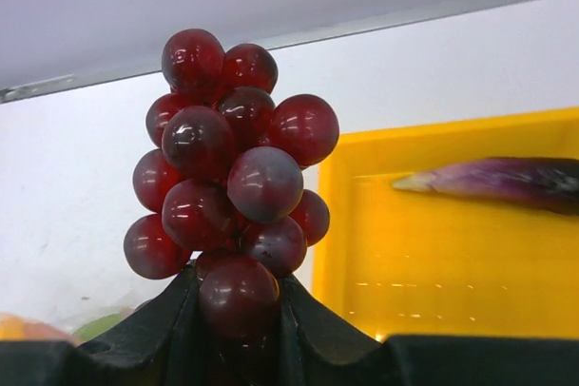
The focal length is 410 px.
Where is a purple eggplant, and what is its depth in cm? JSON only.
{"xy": [561, 185], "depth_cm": 32.1}
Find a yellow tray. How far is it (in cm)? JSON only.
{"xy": [434, 264], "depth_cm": 37.2}
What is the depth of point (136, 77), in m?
0.657
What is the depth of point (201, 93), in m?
0.131
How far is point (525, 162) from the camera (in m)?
0.341
